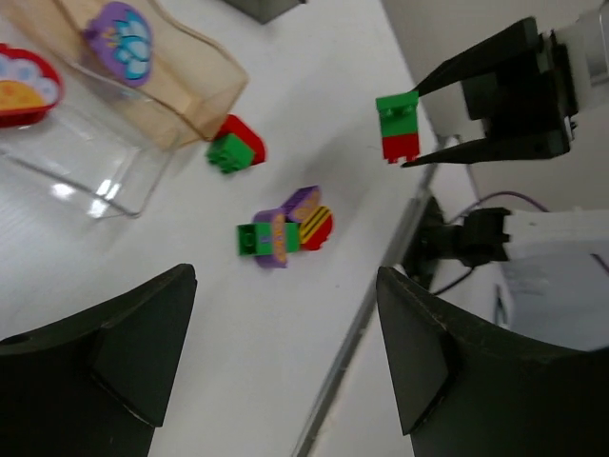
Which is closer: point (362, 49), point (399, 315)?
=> Point (399, 315).
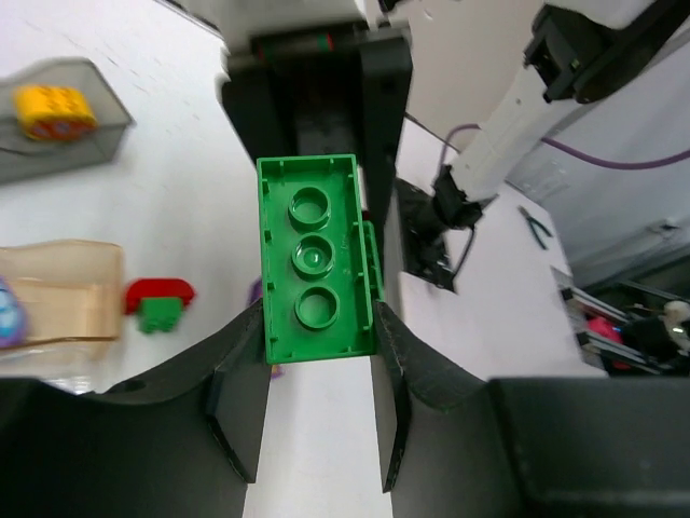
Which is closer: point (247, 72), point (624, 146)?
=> Point (247, 72).
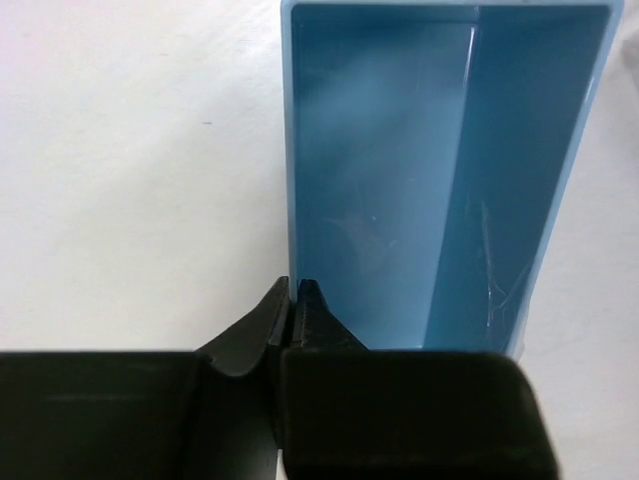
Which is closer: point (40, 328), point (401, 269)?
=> Point (401, 269).
